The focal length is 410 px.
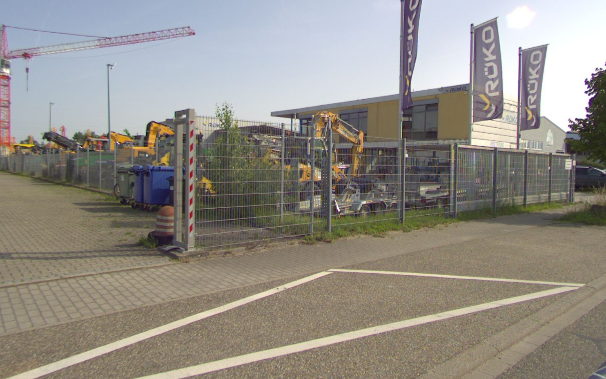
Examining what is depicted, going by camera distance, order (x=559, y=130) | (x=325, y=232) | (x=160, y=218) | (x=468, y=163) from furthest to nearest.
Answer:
(x=559, y=130), (x=468, y=163), (x=325, y=232), (x=160, y=218)

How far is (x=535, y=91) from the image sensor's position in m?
15.6

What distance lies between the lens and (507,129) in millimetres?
36854

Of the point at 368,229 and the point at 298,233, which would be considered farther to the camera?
the point at 368,229

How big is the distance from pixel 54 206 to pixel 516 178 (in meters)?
15.7

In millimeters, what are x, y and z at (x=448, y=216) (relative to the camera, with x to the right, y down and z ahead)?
(4116, 725, 11866)

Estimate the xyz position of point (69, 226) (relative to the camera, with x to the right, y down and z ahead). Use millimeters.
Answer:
(-5065, 766, 8546)

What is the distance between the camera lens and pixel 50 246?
6437 millimetres

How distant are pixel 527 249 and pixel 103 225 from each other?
8610 millimetres

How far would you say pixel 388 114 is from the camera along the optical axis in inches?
1510

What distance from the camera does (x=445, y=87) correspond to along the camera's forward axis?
34003 mm

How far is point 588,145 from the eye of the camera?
14139mm

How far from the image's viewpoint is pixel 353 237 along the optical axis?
8.05 m

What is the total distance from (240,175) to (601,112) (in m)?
11.3

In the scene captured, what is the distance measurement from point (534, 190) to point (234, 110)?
39.5ft

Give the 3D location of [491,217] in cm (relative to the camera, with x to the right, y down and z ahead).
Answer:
(542, 78, 1211)

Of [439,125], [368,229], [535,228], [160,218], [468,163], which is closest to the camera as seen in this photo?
[160,218]

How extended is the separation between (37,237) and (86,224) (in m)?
1.67

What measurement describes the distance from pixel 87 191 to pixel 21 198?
4600 mm

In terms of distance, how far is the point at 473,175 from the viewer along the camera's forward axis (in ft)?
42.2

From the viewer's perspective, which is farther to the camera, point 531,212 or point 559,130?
point 559,130

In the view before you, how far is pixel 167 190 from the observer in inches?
475
